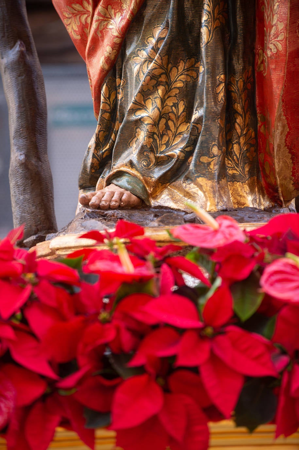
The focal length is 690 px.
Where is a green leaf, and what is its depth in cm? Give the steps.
Location: (255, 404)
Edges: (247, 427), (265, 378)
Size in the image = sqrt((265 - 247)^2 + (427 - 378)^2) = 52 px
Actual size: about 7.0 cm
Depth = focal length * actual size / size in the image = 690 * 7.0 / 52 = 92.9 cm
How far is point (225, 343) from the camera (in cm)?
89.8
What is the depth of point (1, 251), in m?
0.985
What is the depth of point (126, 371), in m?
0.908
